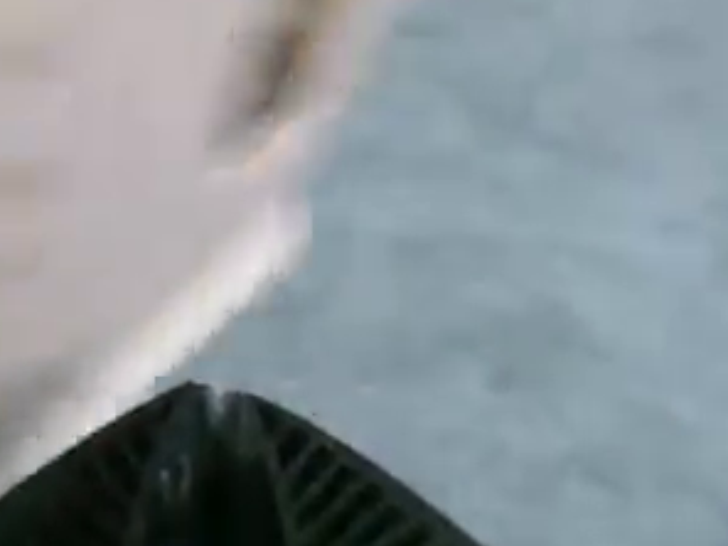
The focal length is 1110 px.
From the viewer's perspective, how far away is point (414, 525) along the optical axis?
0.105m

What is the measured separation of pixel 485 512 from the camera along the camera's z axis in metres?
0.192

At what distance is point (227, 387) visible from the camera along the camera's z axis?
0.615 ft

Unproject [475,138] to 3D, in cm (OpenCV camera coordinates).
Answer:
(2.3, -2.8, 23.3)

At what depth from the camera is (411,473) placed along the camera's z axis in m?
0.191

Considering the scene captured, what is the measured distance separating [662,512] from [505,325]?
42 millimetres

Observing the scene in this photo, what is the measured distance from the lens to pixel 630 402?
212 mm

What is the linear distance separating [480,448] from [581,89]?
0.094 metres

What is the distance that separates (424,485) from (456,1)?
0.384 ft

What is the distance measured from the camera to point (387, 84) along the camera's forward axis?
9.16 inches

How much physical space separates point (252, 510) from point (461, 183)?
0.399 feet

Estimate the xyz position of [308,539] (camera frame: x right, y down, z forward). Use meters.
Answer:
(-0.005, 0.024, 0.103)

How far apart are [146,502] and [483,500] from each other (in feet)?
0.329

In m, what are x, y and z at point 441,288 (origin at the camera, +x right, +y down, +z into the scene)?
(0.015, 0.003, 0.211)

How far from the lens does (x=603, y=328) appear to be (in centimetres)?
21.9

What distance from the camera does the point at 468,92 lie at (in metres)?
0.239

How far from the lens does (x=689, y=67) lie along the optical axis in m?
0.267
